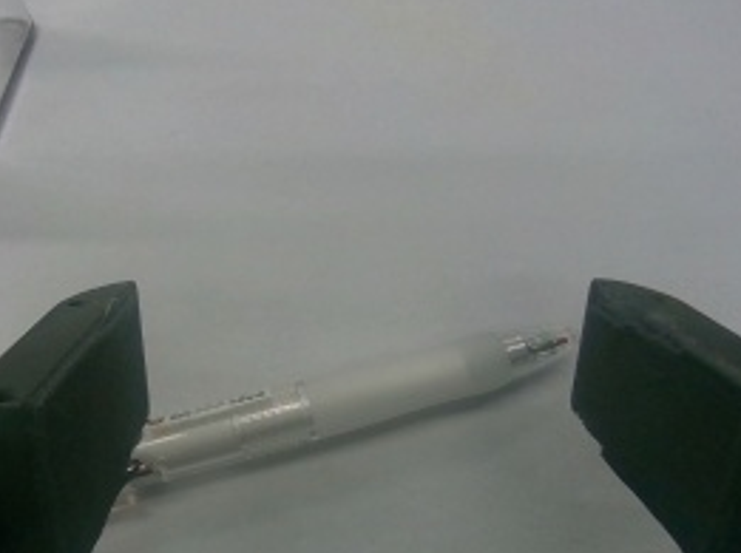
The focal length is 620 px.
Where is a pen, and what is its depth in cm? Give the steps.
Location: (271, 421)
Edges: (342, 372), (357, 429)
Size in the image = √((357 − 342)² + (429 − 372)²) = 59 px
True size ≈ 1.2 cm
Depth = focal length × true size / size in the image = 620 × 1.2 / 59 = 12.6 cm
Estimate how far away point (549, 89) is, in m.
0.163
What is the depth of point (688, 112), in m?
0.157
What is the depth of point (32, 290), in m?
0.142
